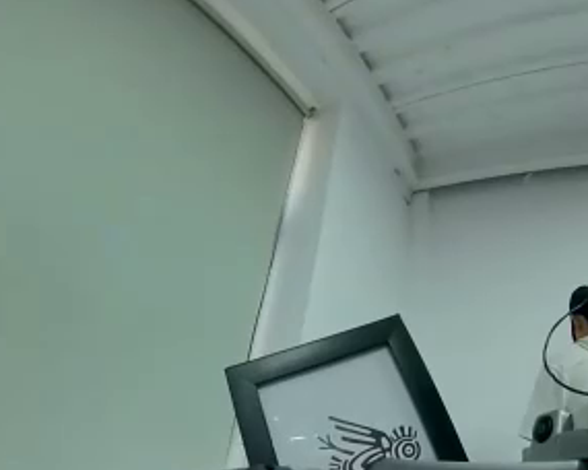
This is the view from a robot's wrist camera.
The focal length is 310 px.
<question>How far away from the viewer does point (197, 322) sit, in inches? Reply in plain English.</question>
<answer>The estimated depth of point (197, 322) from the camera is 40.7 in.</answer>
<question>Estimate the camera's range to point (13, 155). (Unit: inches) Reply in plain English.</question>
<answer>Point (13, 155) has a depth from the camera of 26.4 in.</answer>
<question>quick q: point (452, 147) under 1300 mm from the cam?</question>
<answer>no</answer>
